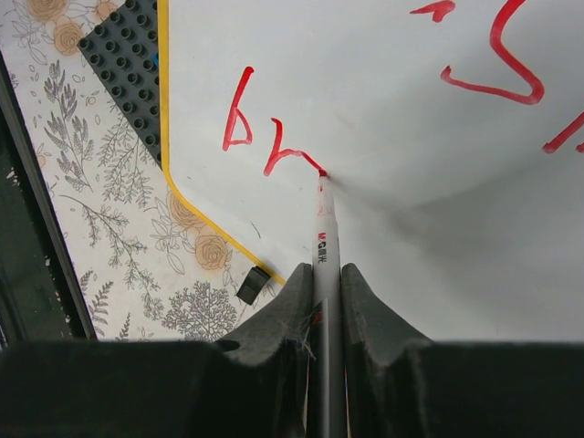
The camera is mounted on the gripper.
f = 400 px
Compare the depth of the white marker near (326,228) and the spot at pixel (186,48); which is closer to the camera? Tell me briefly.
Should be the white marker near (326,228).

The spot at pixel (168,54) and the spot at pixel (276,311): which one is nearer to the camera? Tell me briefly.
That's the spot at pixel (276,311).

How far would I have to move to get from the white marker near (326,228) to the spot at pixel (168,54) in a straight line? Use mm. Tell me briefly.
Close to 126 mm.

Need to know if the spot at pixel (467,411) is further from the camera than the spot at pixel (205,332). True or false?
false

